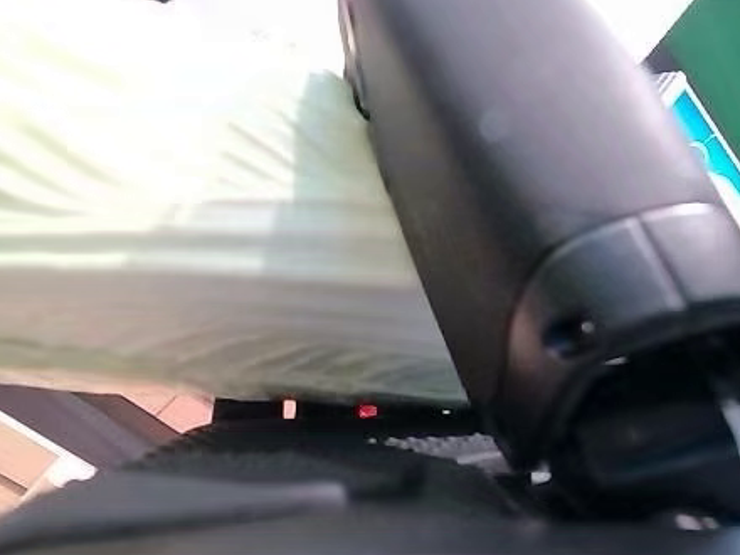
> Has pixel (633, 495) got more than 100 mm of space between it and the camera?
nope
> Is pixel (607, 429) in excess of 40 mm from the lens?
yep
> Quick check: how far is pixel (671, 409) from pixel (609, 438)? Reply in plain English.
8 mm
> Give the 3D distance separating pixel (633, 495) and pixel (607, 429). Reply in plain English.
About 7 mm apart.
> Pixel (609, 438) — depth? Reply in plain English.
Close to 57 mm.
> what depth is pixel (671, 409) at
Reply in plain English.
It's 57 mm away.
